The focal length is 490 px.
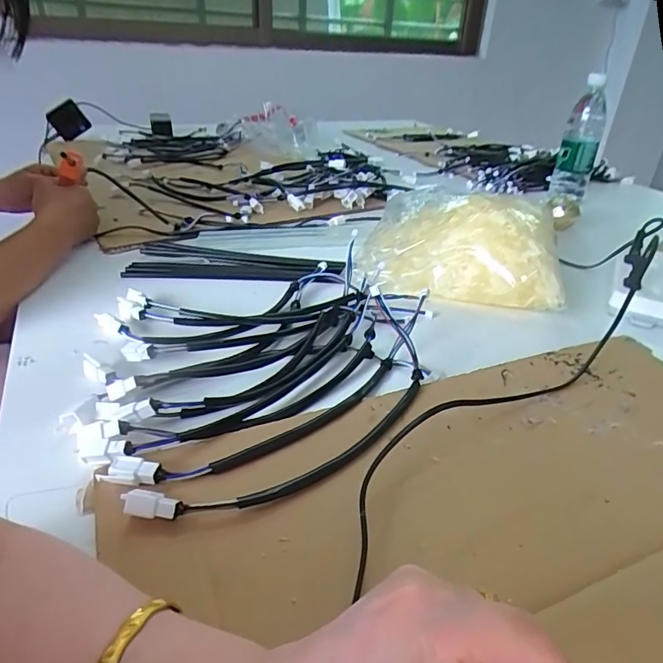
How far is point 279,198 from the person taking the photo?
86.1 cm

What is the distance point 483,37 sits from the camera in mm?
2431

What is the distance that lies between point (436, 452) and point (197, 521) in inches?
6.78

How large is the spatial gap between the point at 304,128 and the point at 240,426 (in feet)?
3.529

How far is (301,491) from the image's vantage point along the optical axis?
316 mm

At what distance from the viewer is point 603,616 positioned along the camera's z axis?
0.861 ft

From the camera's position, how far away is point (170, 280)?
60.1 cm

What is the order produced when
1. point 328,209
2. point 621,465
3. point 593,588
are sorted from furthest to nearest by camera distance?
1. point 328,209
2. point 621,465
3. point 593,588

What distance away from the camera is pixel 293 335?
1.596 feet

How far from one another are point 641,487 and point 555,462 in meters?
0.057

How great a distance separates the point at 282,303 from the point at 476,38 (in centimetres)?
249.7

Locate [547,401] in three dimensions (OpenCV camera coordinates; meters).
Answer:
(0.184, 0.060, 0.413)

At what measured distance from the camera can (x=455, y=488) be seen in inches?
13.03

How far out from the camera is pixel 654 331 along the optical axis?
21.61 inches

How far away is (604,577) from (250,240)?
56.8cm

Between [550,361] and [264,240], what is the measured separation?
417mm

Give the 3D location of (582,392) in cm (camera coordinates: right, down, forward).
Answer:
(22.2, 5.4, 42.9)

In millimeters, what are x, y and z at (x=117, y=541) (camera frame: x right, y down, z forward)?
(-127, 125, 288)

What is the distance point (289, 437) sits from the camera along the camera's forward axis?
0.357 meters

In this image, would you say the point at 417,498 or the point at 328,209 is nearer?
the point at 417,498

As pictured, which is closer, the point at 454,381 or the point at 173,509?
the point at 173,509

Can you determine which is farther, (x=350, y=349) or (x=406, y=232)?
(x=406, y=232)

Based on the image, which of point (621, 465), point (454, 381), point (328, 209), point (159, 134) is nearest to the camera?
point (621, 465)
